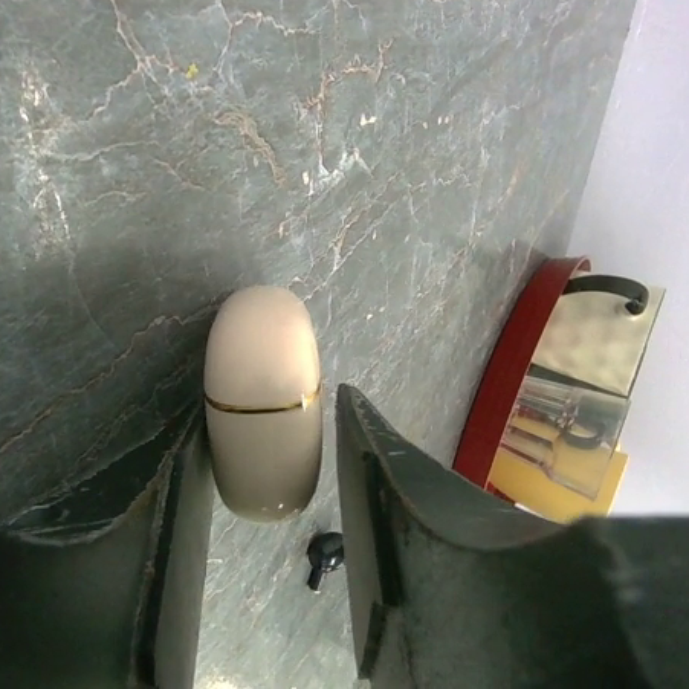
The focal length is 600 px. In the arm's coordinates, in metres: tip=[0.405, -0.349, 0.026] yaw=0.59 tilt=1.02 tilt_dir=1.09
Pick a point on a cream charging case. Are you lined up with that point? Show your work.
Cream charging case: pixel (262, 352)
Going straight down, the gripper lands at: (226, 380)
Error right in the picture ≈ -0.021 m (as if seen from straight overhead; perspective puts the point's pixel right of the landing spot)
Error up in the picture ≈ 0.028 m
Picture right, in the arm's axes = (cos(yaw), sin(yaw)) = (cos(0.59), sin(0.59)) = (0.831, 0.556)
Picture up, in the arm's axes = (-sin(yaw), cos(yaw)) = (-0.556, 0.831)
Move = error right · picture right + error up · picture up = -0.021 · (0.831, 0.556) + 0.028 · (-0.556, 0.831) = (-0.033, 0.012) m
Target = tip + move = (0.405, -0.349) + (-0.033, 0.012) = (0.372, -0.337) m
Length of the move = √((-0.033)² + 0.012²) = 0.035 m
Lined up (within 0.02 m)? 0.035 ≥ 0.02, so no
